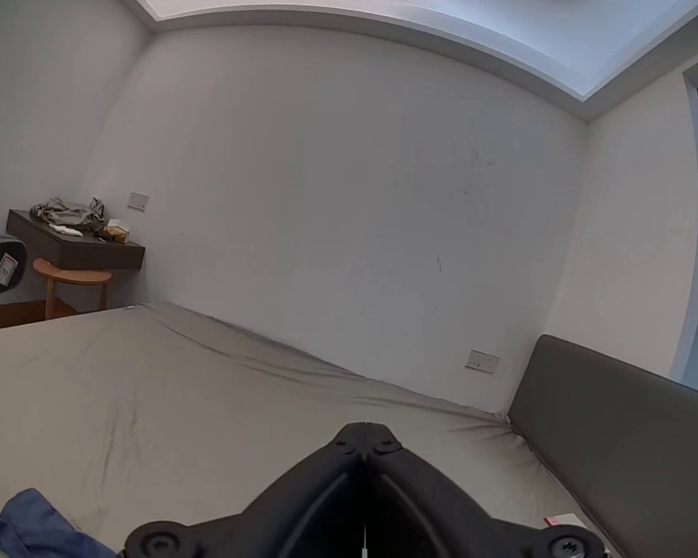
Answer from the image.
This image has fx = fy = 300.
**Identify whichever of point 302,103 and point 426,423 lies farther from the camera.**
point 302,103

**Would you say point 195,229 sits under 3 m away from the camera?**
yep

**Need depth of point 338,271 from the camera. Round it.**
1.4 m

